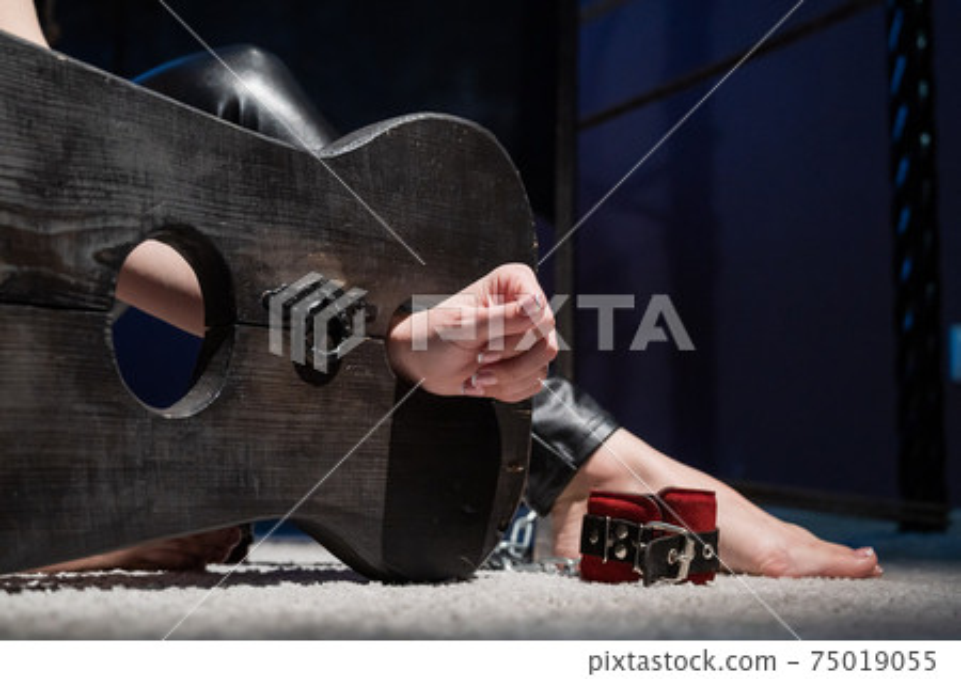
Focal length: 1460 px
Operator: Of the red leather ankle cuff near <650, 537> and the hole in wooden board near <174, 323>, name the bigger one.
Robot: Judging true size, the larger of the red leather ankle cuff near <650, 537> and the hole in wooden board near <174, 323> is the hole in wooden board.
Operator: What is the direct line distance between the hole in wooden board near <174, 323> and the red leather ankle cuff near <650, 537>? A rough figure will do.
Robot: The real-world distance between the hole in wooden board near <174, 323> and the red leather ankle cuff near <650, 537> is approximately 34 centimetres.
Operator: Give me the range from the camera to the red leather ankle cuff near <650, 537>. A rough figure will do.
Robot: The distance between the lens and the red leather ankle cuff near <650, 537> is 96 centimetres.
